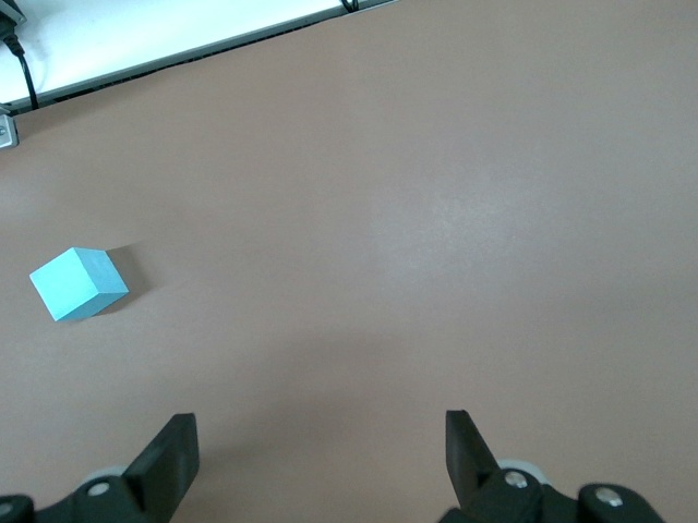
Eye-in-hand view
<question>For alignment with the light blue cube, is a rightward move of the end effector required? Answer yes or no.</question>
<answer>no</answer>
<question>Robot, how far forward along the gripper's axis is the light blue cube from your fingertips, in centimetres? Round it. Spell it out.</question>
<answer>twenty-nine centimetres</answer>
